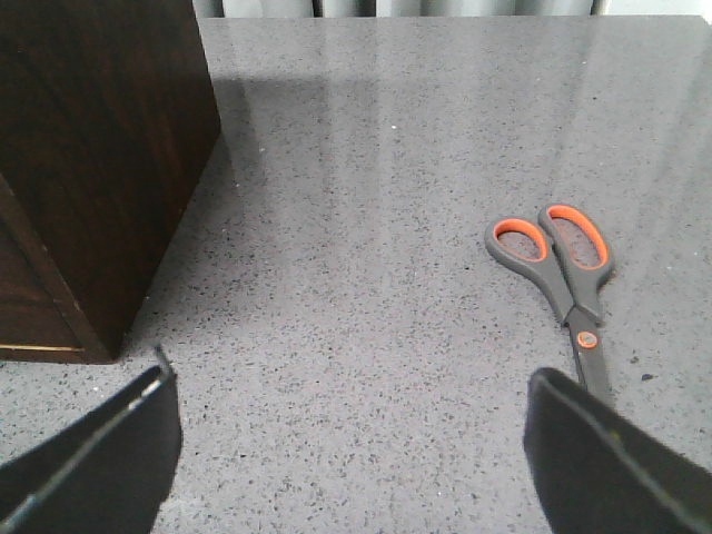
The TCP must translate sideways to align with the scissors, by 133 millimeters right.
